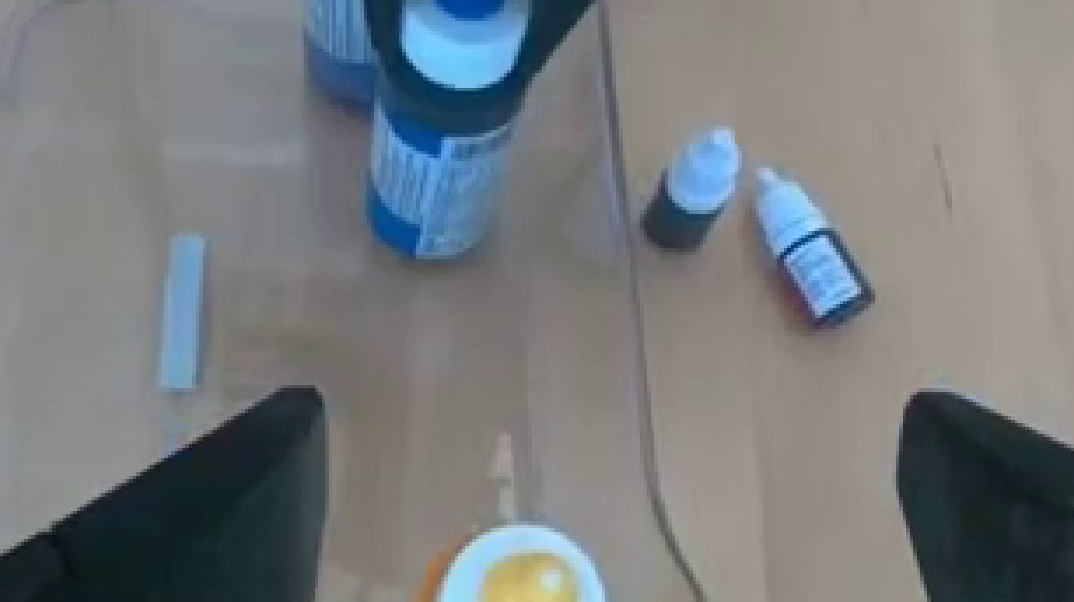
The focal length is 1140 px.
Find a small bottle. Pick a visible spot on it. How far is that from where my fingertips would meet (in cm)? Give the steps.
Where the fingertips would meet: pixel (621, 461), depth ≈ 10.9 cm
Small bottle: pixel (809, 253), depth ≈ 31.4 cm
Forward = object depth - fingertip depth = 31.4 - 10.9 = 20.5 cm
Right of the fingertips ≈ 7.2 cm
Down from the fingertips ≈ -2.2 cm
Distance = √(forward² + right² + down²) = √(20.5² + 7.2² + (-2.2)²) = 21.8 cm
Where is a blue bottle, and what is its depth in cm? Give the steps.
Position in the image: (453, 96)
Opposite edges: (394, 64), (523, 97)
Size in pixels = √((523 - 394)² + (97 - 64)²) = 133 px
Real size ≈ 2.8 cm
Distance from the camera = focal length · real size / size in pixels = 1140 · 2.8 / 133 = 24.0 cm
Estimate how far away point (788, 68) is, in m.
0.363
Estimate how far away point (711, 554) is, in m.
0.292
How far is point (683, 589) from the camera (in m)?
0.287
